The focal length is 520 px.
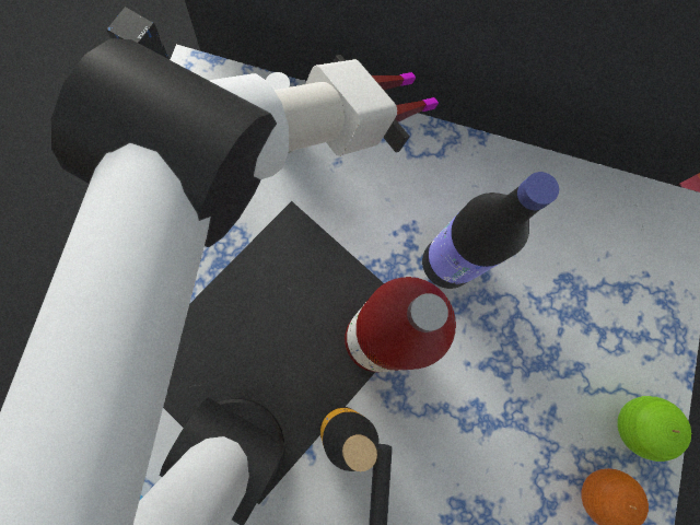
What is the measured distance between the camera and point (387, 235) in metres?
0.762

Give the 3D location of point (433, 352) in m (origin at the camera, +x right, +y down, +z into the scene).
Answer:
(0.075, 0.082, 0.477)

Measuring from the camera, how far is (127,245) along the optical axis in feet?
0.861

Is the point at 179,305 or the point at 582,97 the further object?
the point at 582,97

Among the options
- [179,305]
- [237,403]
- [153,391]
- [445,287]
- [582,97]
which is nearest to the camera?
[153,391]

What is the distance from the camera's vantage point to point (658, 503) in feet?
2.343

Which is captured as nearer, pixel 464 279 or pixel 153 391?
pixel 153 391

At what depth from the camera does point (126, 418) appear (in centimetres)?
23.8

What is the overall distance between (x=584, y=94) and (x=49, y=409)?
79.9 centimetres

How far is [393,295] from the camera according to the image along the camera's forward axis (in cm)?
47.6

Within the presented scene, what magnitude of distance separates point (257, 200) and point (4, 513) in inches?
23.03

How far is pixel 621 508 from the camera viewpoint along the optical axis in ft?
2.112

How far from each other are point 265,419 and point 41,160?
4.260 ft

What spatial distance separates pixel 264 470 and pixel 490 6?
61.5 cm

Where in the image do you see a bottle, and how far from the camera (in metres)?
(401, 327), 0.452 metres

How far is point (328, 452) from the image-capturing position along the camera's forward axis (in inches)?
21.61

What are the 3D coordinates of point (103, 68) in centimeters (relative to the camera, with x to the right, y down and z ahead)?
(-14.3, -11.3, 29.4)

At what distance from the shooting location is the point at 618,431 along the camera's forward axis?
70.7cm
